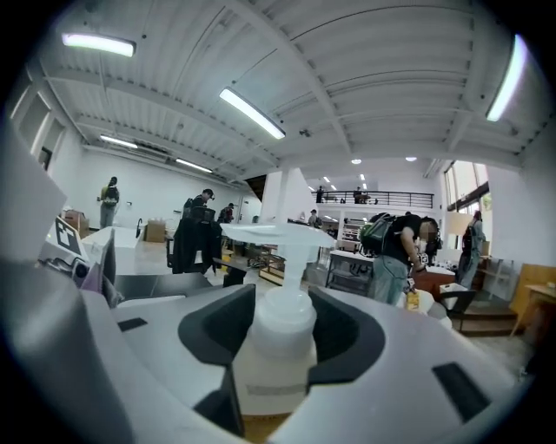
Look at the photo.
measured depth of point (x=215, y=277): 220 centimetres
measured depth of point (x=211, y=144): 302 centimetres
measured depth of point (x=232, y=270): 35 centimetres
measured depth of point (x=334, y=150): 257 centimetres
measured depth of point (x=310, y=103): 159 centimetres
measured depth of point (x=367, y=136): 199 centimetres
